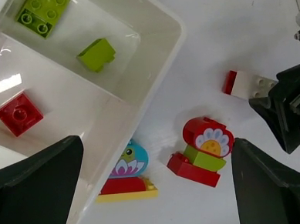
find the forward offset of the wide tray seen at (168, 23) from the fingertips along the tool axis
16.0 cm
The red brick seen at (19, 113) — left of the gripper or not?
Yes
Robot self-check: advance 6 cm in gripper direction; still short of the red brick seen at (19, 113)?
Yes
